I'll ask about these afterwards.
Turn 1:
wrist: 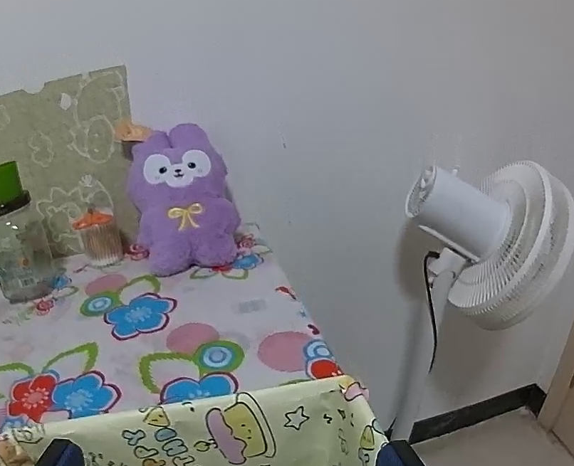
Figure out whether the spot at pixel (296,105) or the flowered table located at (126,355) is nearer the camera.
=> The flowered table located at (126,355).
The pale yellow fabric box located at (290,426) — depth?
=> 21.4 centimeters.
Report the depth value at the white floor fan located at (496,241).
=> 62.7 centimeters.
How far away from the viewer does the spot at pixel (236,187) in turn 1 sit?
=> 70.0 centimeters.
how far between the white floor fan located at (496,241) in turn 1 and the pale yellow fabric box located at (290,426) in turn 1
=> 53.3 centimeters.
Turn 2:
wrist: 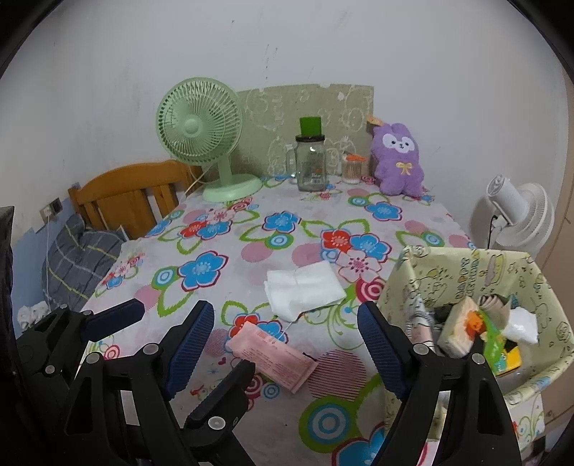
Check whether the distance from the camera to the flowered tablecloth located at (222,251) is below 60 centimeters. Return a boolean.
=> True
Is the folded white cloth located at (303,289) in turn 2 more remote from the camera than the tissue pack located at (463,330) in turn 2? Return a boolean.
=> True
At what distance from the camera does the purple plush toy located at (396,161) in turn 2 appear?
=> 46.6 centimeters.
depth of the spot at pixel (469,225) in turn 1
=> 62.8 centimeters.
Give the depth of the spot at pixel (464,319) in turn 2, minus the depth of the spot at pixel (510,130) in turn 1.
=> -67.7 centimeters.
